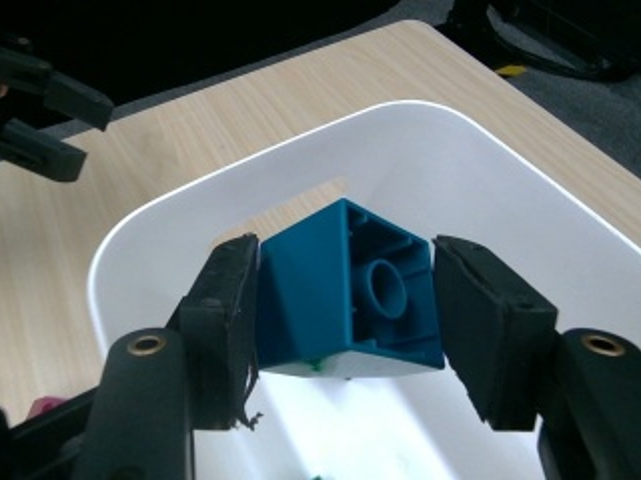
When you look at this photo, can you tell me which of the two, point (287, 215) or point (227, 95), is positioned farther away from the camera that took it?
Point (227, 95)
Find the distance between point (617, 101) and point (25, 257). Roughly is fine.
~1.66 m
please estimate depth for point (525, 363)
Roughly is fine.
~0.07 m
Which has the lower depth value, point (25, 257) or point (533, 175)?
Point (533, 175)
